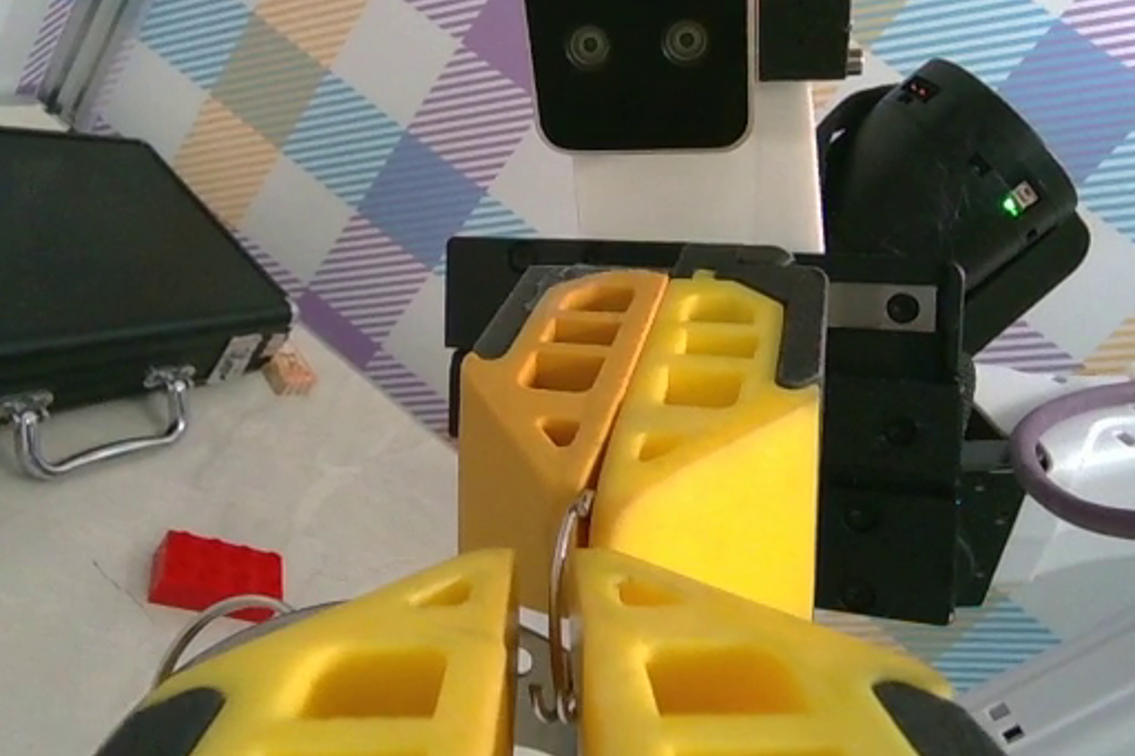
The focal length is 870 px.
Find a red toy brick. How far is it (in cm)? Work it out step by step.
Location: (198, 573)
Opposite edges: (154, 564), (282, 591)
Size in pixels = √((282 − 154)² + (591 − 564)²) = 131 px
Physical size ≈ 6.6 cm
Distance from the camera = focal length × physical size ÷ size in pixels = 870 × 6.6 ÷ 131 = 43.8 cm
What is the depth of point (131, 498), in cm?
47.2
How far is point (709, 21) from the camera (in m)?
0.16
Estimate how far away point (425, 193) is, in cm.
75.0
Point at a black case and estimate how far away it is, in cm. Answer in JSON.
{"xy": [21, 259], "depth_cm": 47.5}
